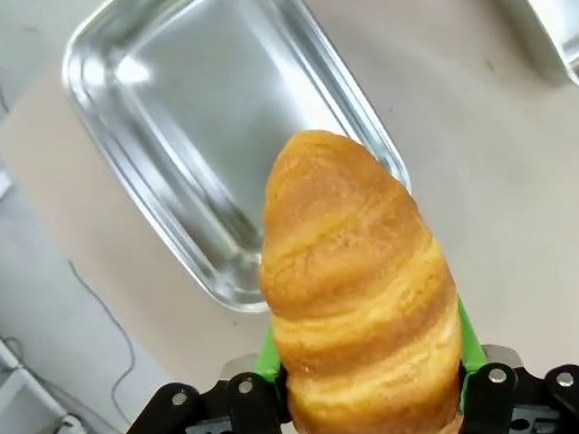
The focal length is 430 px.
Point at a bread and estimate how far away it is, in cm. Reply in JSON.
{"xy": [358, 286], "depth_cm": 9.6}
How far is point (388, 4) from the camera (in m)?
0.241
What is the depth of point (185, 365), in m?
0.299
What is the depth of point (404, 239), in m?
0.101
